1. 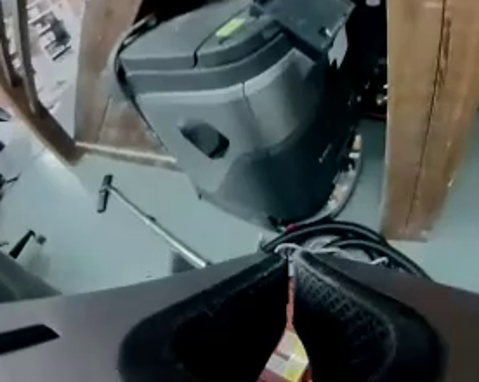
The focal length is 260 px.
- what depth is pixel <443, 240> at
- Close to 0.694 metres.
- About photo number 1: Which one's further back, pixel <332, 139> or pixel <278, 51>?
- I think pixel <332, 139>.
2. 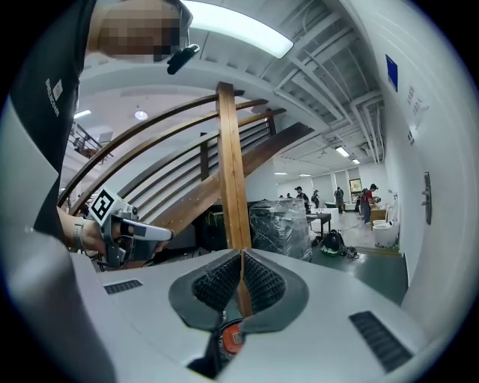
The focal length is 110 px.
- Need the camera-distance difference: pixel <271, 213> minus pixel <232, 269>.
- Just about 1.117 metres.
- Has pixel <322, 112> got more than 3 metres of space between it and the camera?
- no
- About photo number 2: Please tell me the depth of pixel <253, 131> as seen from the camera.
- Roughly 2.892 metres.
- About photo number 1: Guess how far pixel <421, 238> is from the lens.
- Roughly 0.715 metres from the viewpoint.
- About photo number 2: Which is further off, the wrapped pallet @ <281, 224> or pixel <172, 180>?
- Pixel <172, 180> is farther.
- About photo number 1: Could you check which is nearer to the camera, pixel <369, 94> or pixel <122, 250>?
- Pixel <369, 94> is closer.
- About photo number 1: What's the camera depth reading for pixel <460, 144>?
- Roughly 0.376 metres.
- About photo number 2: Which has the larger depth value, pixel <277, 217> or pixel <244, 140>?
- Pixel <244, 140>.
